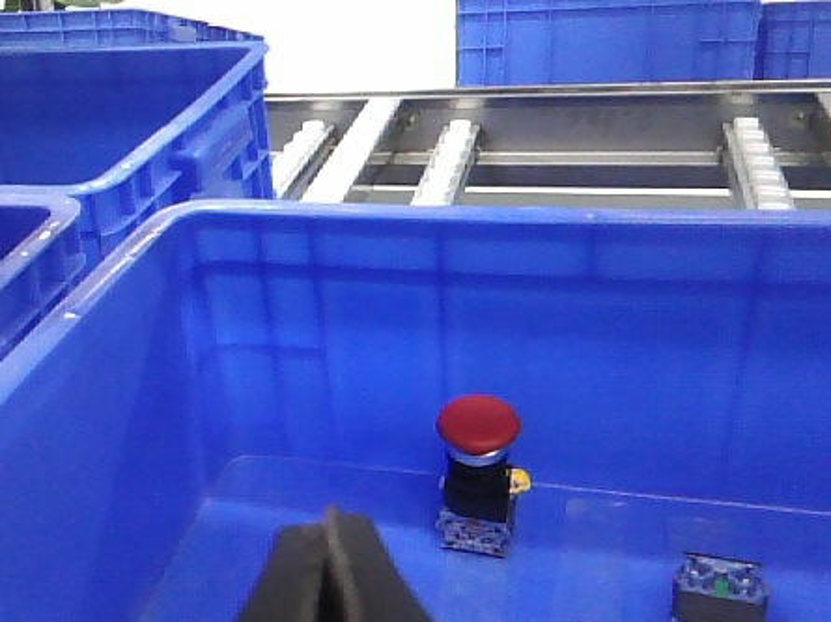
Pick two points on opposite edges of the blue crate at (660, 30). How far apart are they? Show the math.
Real size ≈ 36.3 cm
Edges: (458, 42), (756, 27)
Size in pixels = √((756 − 458)² + (42 − 27)²) = 298 px
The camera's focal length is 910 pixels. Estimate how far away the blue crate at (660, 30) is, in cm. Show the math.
Depth = focal length × real size / size in pixels = 910 × 36.3 / 298 = 110.8 cm
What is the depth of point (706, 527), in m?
0.445
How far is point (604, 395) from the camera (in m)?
0.442
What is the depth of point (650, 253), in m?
0.398
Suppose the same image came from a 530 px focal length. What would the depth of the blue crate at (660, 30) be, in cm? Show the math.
Depth = focal length × real size / size in pixels = 530 × 36.3 / 298 = 64.6 cm
